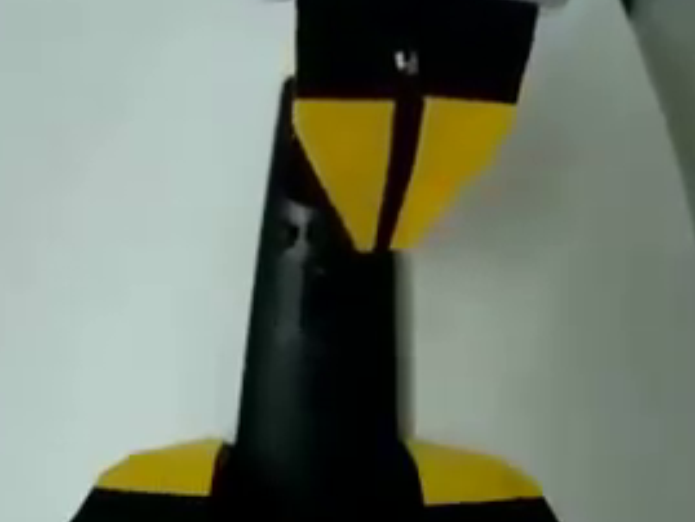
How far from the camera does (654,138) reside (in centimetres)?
18.5

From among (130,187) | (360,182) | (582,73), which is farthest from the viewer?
(582,73)

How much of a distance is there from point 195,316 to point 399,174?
0.234 ft

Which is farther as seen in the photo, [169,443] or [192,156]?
[192,156]

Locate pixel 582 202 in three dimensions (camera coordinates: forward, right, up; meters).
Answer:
(0.171, 0.079, 0.017)

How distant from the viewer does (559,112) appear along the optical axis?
0.627ft

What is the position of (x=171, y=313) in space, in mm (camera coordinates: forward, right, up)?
(154, -51, -16)

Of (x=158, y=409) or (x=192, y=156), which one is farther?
(x=192, y=156)

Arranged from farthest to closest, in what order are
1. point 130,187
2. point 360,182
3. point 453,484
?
point 130,187 > point 360,182 > point 453,484

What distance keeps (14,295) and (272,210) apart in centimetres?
9.0

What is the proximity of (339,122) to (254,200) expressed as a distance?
0.070 metres

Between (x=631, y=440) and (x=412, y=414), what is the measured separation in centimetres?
6.3

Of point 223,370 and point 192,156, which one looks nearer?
point 223,370

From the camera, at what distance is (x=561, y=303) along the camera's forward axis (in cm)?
15.5

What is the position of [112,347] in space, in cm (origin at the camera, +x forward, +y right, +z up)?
(14.8, -6.7, -2.7)

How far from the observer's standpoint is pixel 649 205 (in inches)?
6.70

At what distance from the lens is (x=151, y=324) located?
5.98 inches

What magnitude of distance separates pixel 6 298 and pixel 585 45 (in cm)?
24.8

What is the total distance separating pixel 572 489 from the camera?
0.423 feet

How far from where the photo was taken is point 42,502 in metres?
0.125

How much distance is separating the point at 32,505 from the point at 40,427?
23 mm

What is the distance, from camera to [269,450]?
127mm

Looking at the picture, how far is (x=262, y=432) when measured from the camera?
0.130 meters
